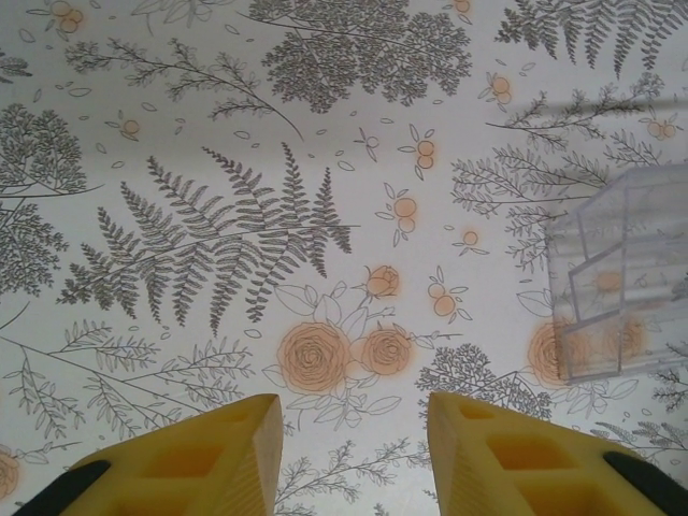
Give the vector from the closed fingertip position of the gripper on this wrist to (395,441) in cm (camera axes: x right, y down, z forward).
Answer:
(2.5, 7.0, 14.5)

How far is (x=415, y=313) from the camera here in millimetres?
241

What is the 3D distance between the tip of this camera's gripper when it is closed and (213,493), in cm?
4.2

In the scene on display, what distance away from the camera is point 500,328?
0.247 metres

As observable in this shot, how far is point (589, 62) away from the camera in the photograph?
257mm

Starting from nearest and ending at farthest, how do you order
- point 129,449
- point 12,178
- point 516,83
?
1. point 129,449
2. point 12,178
3. point 516,83

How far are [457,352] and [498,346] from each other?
0.083ft

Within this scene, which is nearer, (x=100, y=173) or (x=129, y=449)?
(x=129, y=449)

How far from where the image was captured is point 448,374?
0.797ft

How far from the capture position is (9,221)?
216mm

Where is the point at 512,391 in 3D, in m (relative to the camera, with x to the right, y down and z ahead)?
(0.098, 0.079, 0.247)

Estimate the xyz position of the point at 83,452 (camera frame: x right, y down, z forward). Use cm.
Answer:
(-13.9, 10.2, 21.8)

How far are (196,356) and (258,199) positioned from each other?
9.2cm

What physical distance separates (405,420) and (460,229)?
4.53 inches

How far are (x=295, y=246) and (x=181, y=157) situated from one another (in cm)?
7.9

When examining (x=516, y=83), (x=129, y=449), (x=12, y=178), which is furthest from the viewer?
(x=516, y=83)

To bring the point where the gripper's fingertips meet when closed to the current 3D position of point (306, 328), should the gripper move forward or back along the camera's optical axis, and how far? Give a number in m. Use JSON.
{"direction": "forward", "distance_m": 0.140}

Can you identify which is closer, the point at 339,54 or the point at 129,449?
the point at 129,449

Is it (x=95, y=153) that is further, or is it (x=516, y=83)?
(x=516, y=83)

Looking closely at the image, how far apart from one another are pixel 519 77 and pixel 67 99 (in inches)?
10.11

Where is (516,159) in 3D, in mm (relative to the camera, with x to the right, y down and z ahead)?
(101, -59, 250)

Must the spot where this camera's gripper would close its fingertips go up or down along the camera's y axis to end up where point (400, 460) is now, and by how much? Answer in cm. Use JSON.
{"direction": "down", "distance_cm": 8.1}

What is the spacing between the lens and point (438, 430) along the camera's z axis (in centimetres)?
8.6

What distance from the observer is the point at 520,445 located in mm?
72

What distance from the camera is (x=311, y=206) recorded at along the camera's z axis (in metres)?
0.235

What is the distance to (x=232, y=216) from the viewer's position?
0.230 meters

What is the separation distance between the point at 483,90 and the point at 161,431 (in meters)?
0.246
